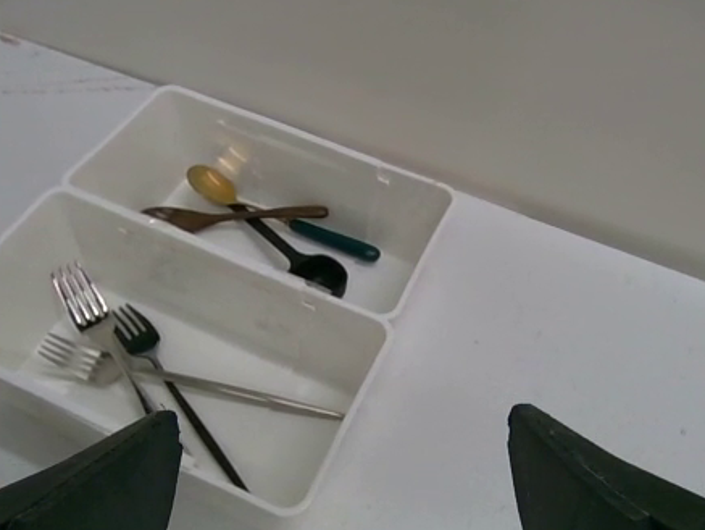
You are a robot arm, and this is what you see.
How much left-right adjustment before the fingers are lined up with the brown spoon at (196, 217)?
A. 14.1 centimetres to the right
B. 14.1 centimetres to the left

B

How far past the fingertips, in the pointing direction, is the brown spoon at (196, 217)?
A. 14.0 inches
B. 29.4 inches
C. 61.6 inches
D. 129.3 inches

A

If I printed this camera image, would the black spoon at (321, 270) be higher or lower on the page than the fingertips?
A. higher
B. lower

A

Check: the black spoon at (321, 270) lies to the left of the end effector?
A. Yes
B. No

A

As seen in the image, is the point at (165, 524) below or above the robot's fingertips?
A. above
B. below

B

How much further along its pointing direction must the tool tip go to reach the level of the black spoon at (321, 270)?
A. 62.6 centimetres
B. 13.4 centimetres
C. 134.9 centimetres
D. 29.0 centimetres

D

